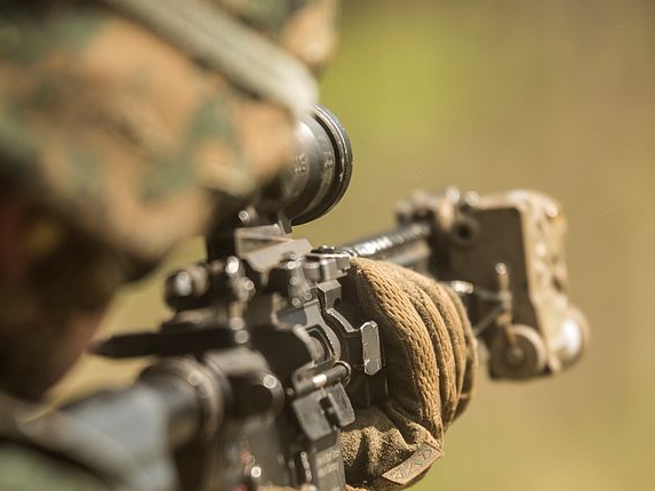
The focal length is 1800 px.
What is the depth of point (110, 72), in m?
0.696
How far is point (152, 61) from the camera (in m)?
0.705
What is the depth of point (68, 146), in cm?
69.2
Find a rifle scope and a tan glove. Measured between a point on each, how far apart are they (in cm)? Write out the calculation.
Rifle scope: at (313, 169), depth ≈ 93.7 cm
Tan glove: at (409, 378), depth ≈ 100.1 cm
Difference across the image ≈ 12.1 cm
Depth difference = 100.1 - 93.7 = 6.4 cm
Straight-line distance = √(difference across the image² + depth difference²) = √(12.1² + 6.4²) = 13.7 cm
